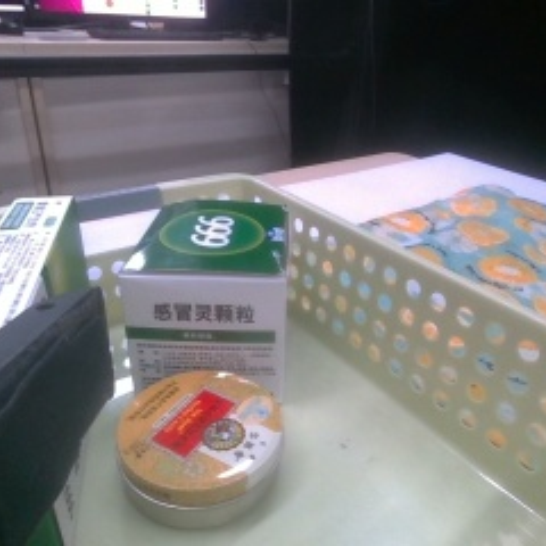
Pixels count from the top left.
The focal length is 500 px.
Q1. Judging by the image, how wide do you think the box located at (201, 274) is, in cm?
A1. 7.4 centimeters.

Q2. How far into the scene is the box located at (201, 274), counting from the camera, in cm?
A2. 22.3 centimeters.

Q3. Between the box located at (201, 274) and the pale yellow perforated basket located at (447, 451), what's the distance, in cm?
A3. 14.4 centimeters.

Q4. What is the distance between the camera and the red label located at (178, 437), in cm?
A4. 20.7 centimeters.

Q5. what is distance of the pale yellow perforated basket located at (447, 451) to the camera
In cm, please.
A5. 23.6 centimeters.

